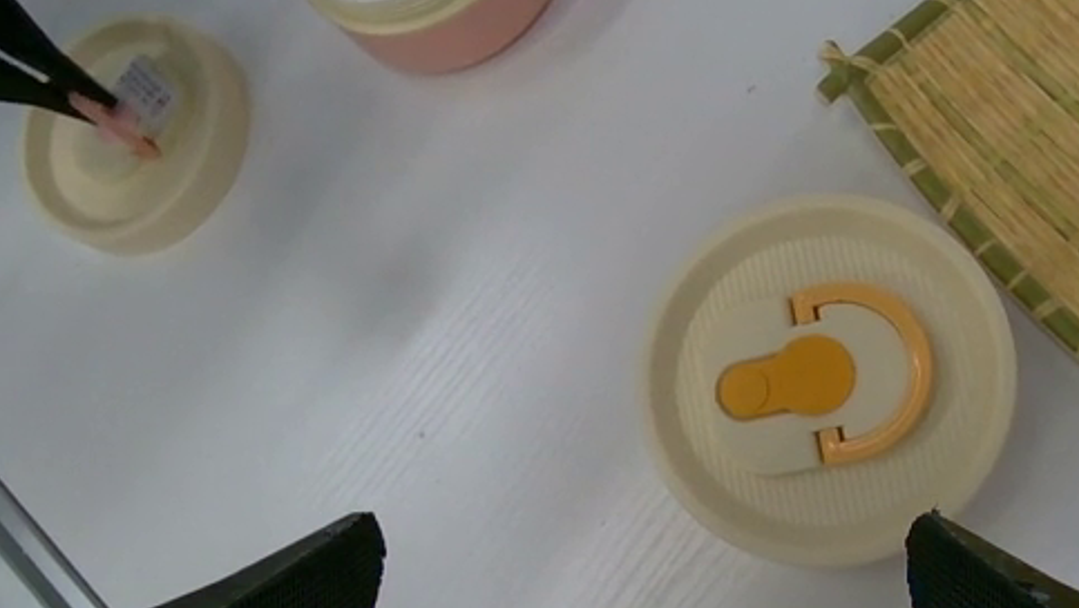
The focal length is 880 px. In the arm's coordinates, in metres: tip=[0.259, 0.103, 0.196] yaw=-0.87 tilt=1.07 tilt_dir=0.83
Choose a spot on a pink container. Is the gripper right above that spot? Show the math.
Pink container: pixel (454, 19)
Going straight down, the gripper lands at: (735, 549)
Offset right in the picture ≈ -0.112 m
Offset up in the picture ≈ 0.211 m
Picture right, in the arm's axes = (cos(yaw), sin(yaw)) = (cos(-0.87), sin(-0.87)) = (0.645, -0.764)
Picture up, in the arm's axes = (-sin(yaw), cos(yaw)) = (0.764, 0.645)
Move = offset right · picture right + offset up · picture up = -0.112 · (0.645, -0.764) + 0.211 · (0.764, 0.645) = (0.089, 0.222) m
Target = tip + move = (0.259, 0.103) + (0.089, 0.222) = (0.348, 0.325) m
Distance to move = √(0.089² + 0.222²) = 0.239 m
Lined up (within 0.02 m)? 0.239 ≥ 0.02, so no
